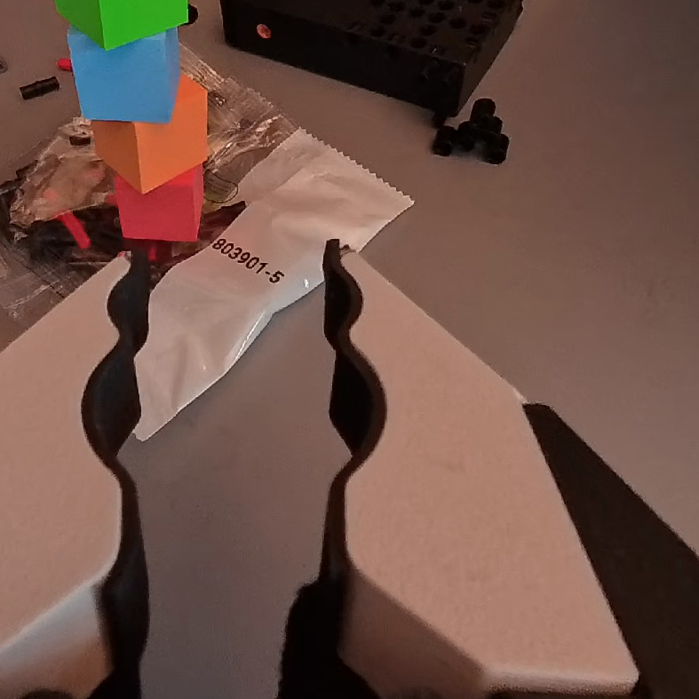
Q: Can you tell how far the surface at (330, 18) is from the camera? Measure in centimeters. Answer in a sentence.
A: The surface at (330, 18) appears at a camera distance of 27.0 cm.
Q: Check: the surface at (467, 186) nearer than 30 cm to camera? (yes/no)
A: yes
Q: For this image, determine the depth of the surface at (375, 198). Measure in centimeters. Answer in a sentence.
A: The estimated depth of the surface at (375, 198) from the camera is 25.2 cm.
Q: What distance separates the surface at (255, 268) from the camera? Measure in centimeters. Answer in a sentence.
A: The surface at (255, 268) has a depth from the camera of 22.6 cm.
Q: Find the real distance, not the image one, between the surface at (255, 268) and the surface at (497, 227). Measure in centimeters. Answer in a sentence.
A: A straight line from the surface at (255, 268) to the surface at (497, 227) would be 8.4 cm long.
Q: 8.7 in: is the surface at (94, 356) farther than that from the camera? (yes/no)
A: no
